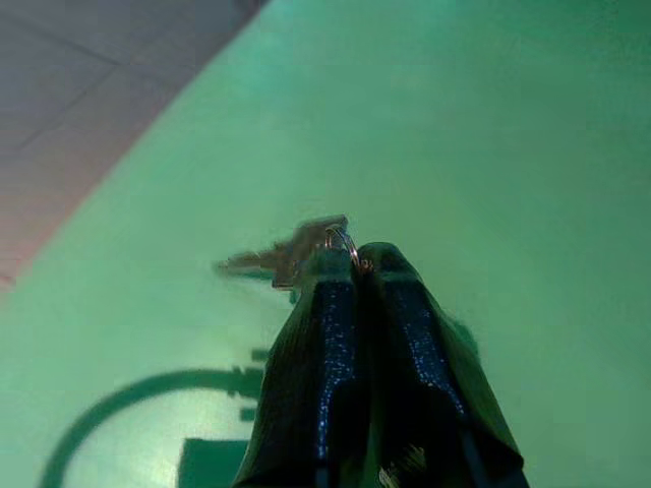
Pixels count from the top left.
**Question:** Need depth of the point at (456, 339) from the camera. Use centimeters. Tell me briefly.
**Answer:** About 6.8 centimeters from the camera.

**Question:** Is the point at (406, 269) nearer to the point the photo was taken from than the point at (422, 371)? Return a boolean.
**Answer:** False

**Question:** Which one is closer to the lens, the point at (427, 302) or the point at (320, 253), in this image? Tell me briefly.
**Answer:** It's the point at (427, 302).

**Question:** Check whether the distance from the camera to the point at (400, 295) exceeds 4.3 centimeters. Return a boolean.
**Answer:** True

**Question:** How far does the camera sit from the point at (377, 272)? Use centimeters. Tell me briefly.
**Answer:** The camera is 8.3 centimeters from the point at (377, 272).

